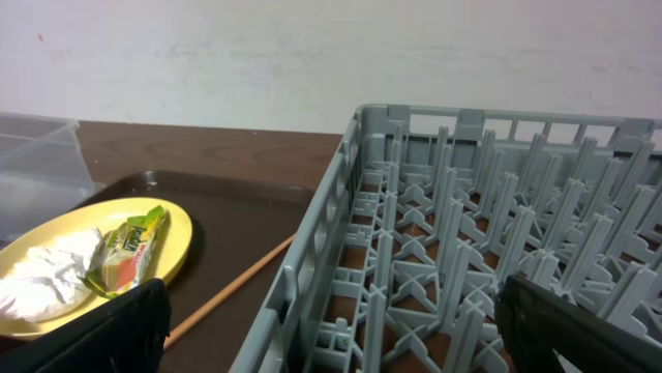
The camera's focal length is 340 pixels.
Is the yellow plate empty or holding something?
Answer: It is holding a crumpled white item and a colourful wrapper.
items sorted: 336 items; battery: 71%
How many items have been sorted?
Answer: 336 items
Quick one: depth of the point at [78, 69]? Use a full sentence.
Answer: In this image, the depth of the point at [78, 69] is roughly 64 centimeters.
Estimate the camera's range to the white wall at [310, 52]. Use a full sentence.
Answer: In camera coordinates, the white wall at [310, 52] has a depth of 54 centimeters.
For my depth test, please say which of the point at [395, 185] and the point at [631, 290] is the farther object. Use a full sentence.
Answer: In terms of distance to the camera, between the point at [395, 185] and the point at [631, 290] the larger belongs to the point at [395, 185].
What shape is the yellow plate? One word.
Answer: Round
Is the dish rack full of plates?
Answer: No, it's empty.
